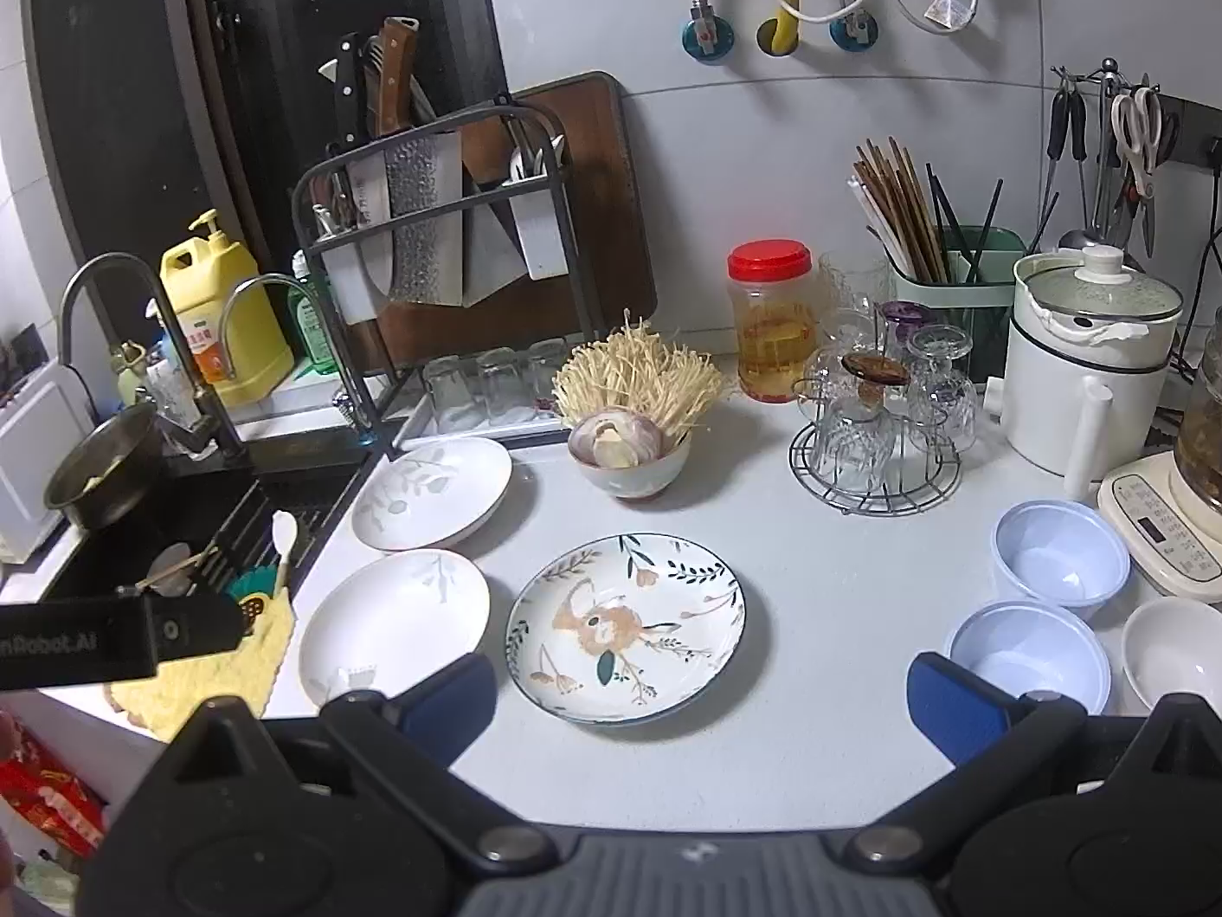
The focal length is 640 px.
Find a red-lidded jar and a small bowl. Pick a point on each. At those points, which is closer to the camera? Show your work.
Red-lidded jar: pixel (770, 319), depth ≈ 68.7 cm
Small bowl: pixel (629, 461), depth ≈ 55.6 cm
Comparison: 55.6 < 68.7
Closer to the camera: small bowl
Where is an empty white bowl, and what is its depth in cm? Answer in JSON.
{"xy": [1188, 659], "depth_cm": 38.0}
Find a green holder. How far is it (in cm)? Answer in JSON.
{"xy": [961, 271], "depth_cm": 64.0}
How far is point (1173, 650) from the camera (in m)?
0.388
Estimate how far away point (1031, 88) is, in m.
0.556
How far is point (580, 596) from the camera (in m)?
0.523
